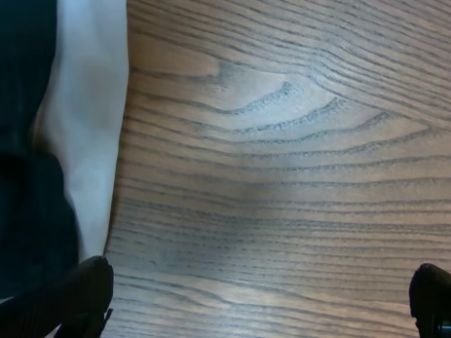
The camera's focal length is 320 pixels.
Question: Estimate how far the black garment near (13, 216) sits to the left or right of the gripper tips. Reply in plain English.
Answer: For the fingers to line up with the black garment near (13, 216), the hand should shift 10.4 cm left.

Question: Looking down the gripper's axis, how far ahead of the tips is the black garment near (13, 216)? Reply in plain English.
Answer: The approach-axis offset between the TCP and the black garment near (13, 216) is 3.7 cm.

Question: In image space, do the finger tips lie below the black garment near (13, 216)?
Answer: Yes.

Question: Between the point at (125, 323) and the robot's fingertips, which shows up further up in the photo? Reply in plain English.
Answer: The robot's fingertips are further up in the photo.

